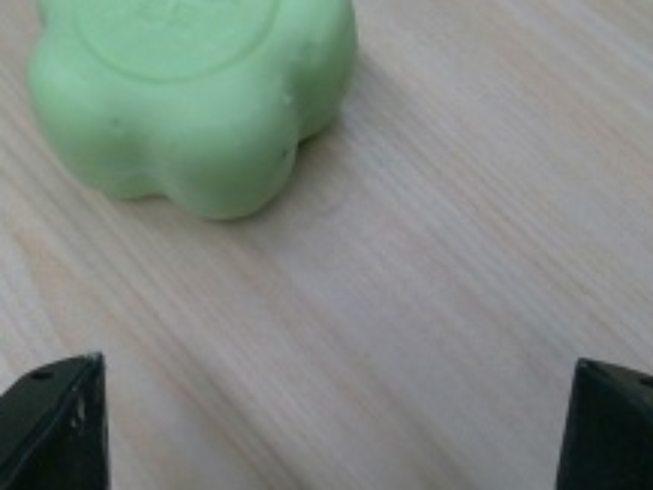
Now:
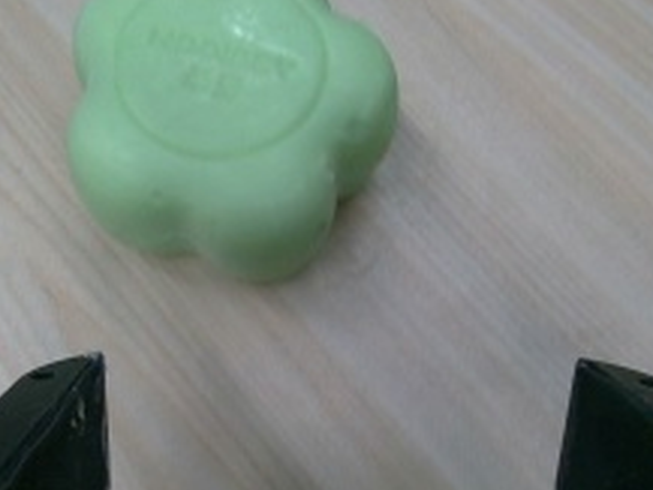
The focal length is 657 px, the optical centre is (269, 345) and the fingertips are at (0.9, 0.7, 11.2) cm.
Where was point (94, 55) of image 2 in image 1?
out of view
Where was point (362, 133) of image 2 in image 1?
[318, 58]
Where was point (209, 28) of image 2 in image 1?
out of view
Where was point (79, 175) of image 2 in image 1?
[41, 111]
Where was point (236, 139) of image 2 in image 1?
[191, 62]
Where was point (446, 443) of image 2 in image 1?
[441, 397]
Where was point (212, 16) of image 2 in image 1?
out of view
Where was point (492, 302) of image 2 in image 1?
[463, 235]
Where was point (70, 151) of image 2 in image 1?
[32, 90]
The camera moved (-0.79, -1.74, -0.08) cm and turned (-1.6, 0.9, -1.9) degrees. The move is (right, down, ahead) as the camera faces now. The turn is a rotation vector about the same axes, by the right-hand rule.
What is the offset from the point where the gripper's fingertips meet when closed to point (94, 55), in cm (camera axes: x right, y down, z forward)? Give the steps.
Match in image 1: out of view, so can't triangulate
Estimated depth: about 12.1 cm
Right of the camera = (x - centre x) * depth / focal length = (94 - 269) * 12.1 / 657 = -3.2 cm
Down from the camera = (y - centre y) * depth / focal length = (55 - 345) * 12.1 / 657 = -5.3 cm
From the fingertips = (right, down, depth) - fingertips = (-3.2, -5.3, 12.1) - (0.9, 0.7, 11.2) = (-4.1, -6.0, 0.9) cm
Between the fingers? no
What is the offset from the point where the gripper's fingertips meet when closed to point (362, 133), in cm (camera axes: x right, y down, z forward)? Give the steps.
Match in image 1: (318, 58)
Lens distortion: small
With the camera's turn undone = (318, 58) rotated by (1.6, -0.9, 1.9) degrees = (318, 38)
Disparity in y = 38 - 133 = -95 px
Pixels from centre = 38 - 345 = -307 px
Depth = (focal length * move down - pixels from centre * move ahead) / disparity = (657 * (-1.74) - (-307) * (-0.08)) / (-95) = (-1143.18 - 24.56) / (-95) = -1167.74 / (-95) = 12.3 cm
Right of the camera = (x - centre x) * depth / focal length = (362 - 269) * 12.3 / 657 = 1.7 cm
Down from the camera = (y - centre y) * depth / focal length = (133 - 345) * 12.3 / 657 = -4.0 cm
From the fingertips = (right, down, depth) - fingertips = (1.7, -4.0, 12.3) - (0.9, 0.7, 11.2) = (0.8, -4.7, 1.1) cm
Between the fingers? no
